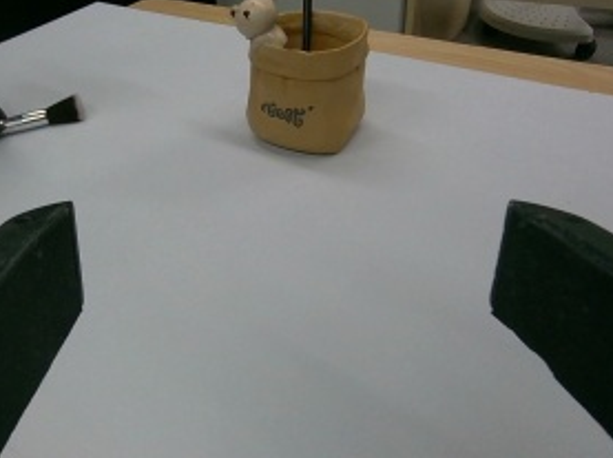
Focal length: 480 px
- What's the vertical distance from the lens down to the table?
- 19.6 centimetres
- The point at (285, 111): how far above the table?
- 3.5 centimetres
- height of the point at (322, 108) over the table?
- 3.9 centimetres
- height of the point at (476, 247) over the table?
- 0.0 centimetres
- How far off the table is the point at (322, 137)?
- 1.8 centimetres
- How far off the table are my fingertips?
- 12.0 centimetres
